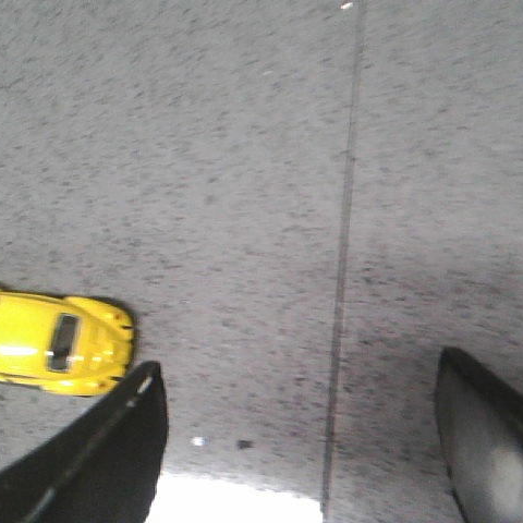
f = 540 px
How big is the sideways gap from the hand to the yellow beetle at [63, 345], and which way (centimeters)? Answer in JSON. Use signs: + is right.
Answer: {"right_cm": -11.2}
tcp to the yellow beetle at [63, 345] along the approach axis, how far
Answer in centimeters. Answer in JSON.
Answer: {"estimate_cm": 12.0}
